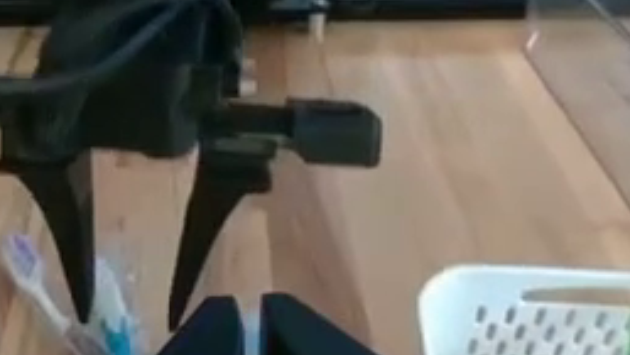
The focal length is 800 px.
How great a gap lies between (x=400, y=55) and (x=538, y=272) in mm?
315

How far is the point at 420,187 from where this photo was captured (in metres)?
0.478

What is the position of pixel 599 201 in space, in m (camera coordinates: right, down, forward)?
(0.157, 0.014, 0.479)

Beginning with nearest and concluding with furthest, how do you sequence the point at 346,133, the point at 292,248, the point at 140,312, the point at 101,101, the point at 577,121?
the point at 101,101 < the point at 346,133 < the point at 140,312 < the point at 292,248 < the point at 577,121

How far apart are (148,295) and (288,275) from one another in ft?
0.238

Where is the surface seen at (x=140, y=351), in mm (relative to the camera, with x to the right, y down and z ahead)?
(-82, 81, 363)

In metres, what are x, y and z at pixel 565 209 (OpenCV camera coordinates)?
(0.137, 0.018, 0.473)

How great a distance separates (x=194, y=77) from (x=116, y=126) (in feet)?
0.095

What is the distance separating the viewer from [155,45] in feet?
0.776

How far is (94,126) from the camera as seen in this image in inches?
9.45

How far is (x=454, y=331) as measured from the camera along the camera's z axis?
31.3cm

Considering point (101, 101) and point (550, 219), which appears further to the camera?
point (550, 219)

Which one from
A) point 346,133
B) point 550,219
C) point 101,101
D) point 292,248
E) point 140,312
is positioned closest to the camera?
point 101,101

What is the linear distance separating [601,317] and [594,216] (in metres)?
0.165

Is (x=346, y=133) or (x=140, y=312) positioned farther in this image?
(x=140, y=312)

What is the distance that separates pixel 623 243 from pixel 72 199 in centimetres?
30.1

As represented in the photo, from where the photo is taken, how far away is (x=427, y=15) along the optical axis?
0.640 metres

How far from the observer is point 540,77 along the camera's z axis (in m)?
0.585

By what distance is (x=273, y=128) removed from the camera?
30.7 centimetres

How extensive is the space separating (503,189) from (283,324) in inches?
15.91

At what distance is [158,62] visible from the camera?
23.1 centimetres

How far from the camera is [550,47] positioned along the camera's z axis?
23.07 inches

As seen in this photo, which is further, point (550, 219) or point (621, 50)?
point (621, 50)
